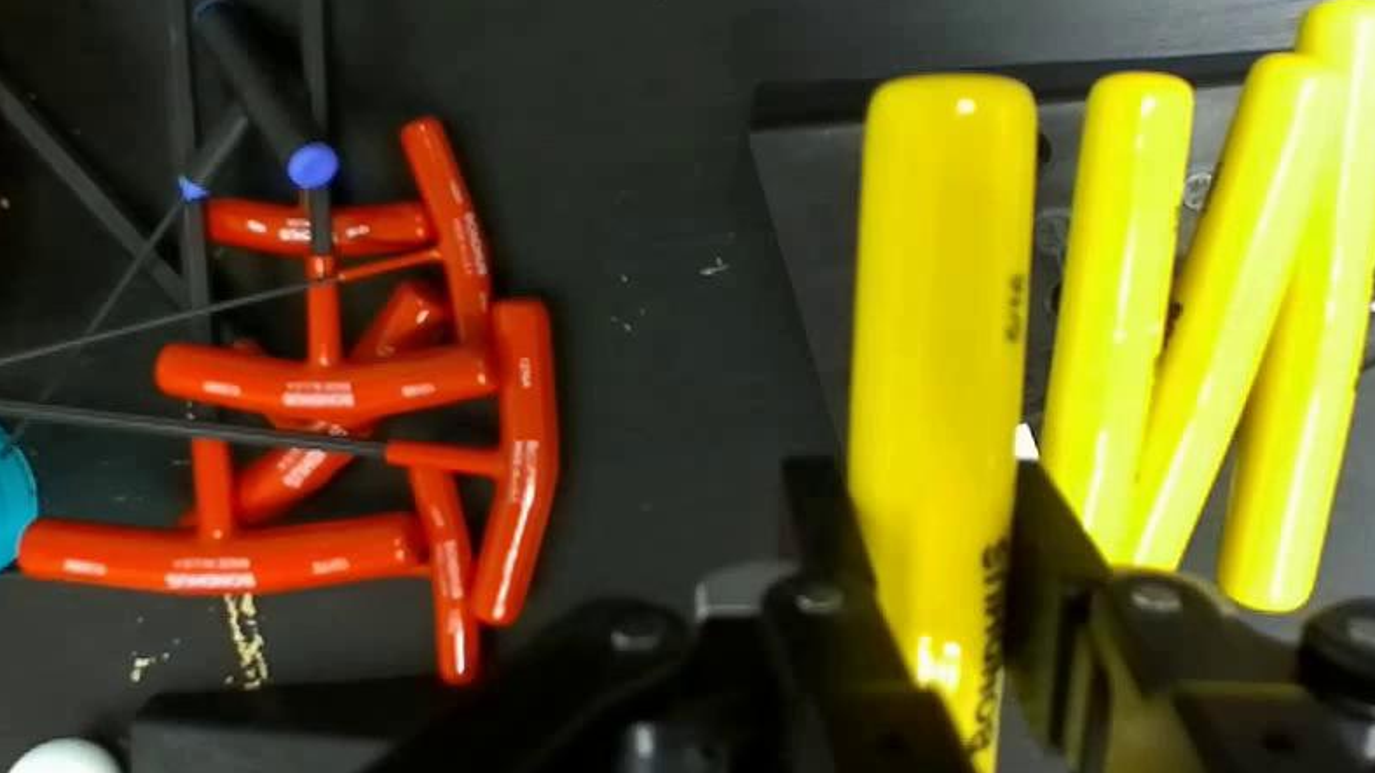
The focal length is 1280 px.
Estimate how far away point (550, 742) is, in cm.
10.4
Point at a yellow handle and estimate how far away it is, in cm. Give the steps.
Location: (950, 157)
Edges: (850, 422), (1011, 432)
Apparent size = √((1011 − 850)² + (432 − 422)²) = 161 px
Real size ≈ 1.9 cm
Distance = focal length × real size / apparent size = 1280 × 1.9 / 161 = 15.1 cm
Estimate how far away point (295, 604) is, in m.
0.438
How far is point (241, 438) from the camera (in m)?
0.392
